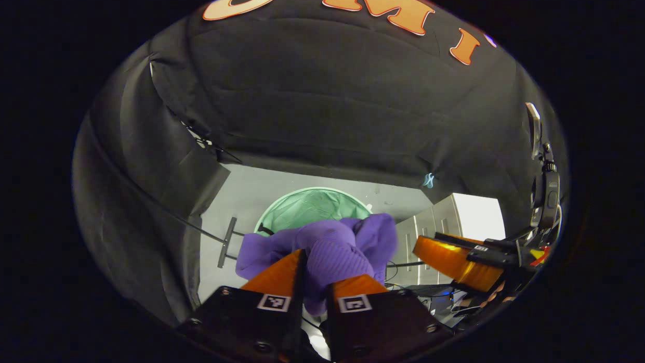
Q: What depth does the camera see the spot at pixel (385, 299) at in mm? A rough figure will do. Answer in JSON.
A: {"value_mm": 63}
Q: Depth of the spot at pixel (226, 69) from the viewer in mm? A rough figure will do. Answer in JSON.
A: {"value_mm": 360}
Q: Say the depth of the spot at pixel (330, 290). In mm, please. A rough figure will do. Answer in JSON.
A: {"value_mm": 84}
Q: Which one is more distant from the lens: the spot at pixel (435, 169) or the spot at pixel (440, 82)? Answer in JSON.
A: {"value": "spot at pixel (435, 169)"}
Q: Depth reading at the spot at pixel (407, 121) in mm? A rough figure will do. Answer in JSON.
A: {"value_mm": 612}
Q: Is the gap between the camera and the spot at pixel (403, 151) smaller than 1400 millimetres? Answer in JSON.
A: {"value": true}
